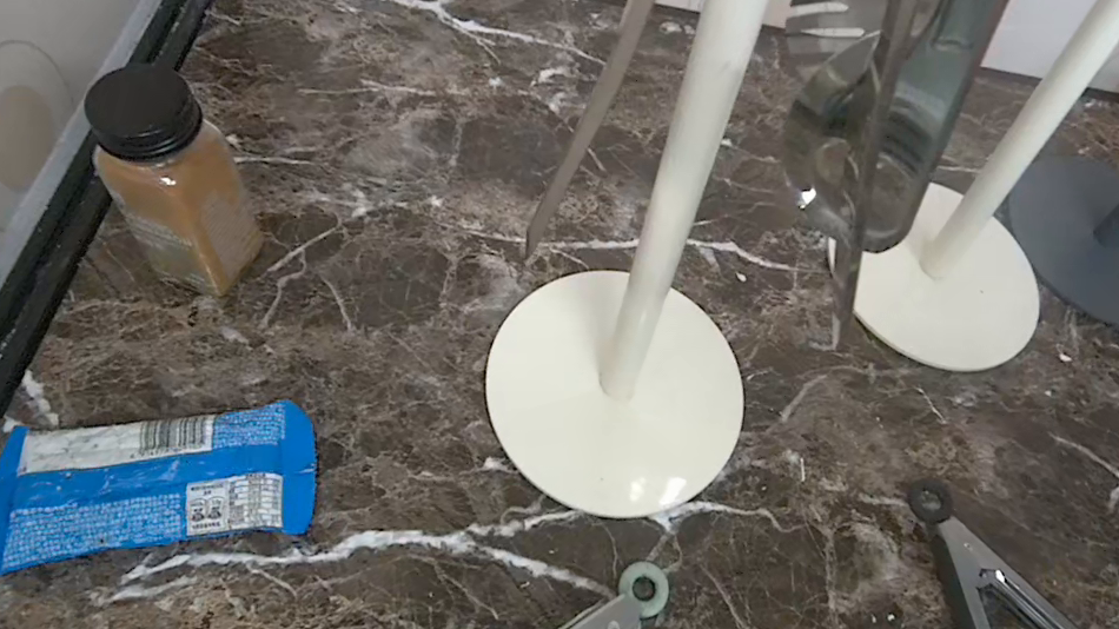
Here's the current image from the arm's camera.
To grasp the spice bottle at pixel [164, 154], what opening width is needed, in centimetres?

Roughly 5.4 cm.

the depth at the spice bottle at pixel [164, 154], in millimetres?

Roughly 343 mm.

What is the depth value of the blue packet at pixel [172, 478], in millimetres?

Roughly 354 mm.

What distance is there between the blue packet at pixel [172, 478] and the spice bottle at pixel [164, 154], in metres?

Roughly 0.134 m.

